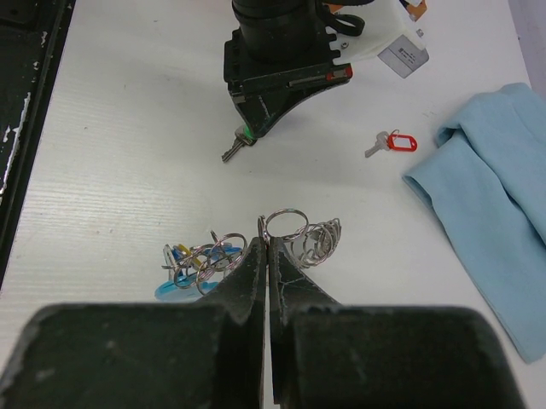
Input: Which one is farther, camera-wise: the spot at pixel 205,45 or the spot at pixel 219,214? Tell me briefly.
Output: The spot at pixel 205,45 is farther.
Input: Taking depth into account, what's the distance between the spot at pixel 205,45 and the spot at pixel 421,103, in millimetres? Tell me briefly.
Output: Around 303 millimeters.
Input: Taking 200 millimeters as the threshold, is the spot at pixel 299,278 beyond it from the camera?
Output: No
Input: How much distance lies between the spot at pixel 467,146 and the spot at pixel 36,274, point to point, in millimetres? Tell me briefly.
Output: Looks like 464 millimeters.
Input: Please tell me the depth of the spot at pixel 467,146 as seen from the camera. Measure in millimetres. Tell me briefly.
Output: Roughly 402 millimeters.
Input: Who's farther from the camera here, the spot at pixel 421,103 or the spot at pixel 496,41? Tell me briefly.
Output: The spot at pixel 496,41, it's more distant.
